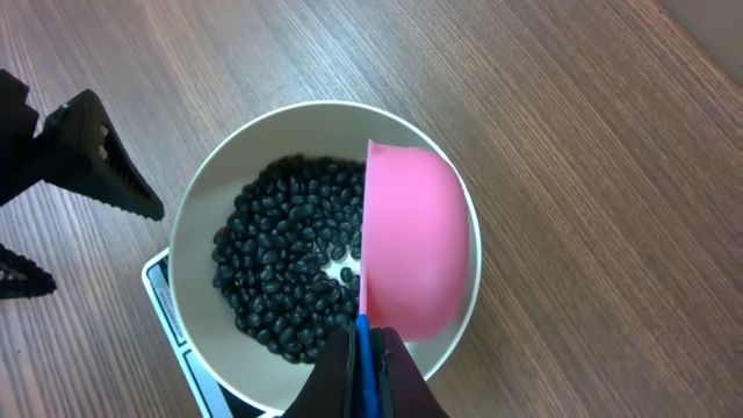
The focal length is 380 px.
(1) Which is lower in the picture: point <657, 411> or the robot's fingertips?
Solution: In the picture, point <657, 411> appears lower than the robot's fingertips.
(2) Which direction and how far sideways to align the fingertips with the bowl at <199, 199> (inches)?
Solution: Just about 3.9 in left.
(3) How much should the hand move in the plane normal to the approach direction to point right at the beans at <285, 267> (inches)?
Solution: The gripper should go 2.2 in left and 2.6 in down.
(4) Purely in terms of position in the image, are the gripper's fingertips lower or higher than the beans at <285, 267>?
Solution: The gripper's fingertips are lower in the image.
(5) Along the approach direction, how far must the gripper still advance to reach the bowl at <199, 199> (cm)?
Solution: Still 12.9 cm.
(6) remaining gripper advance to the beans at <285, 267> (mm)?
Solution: 134 mm ahead.
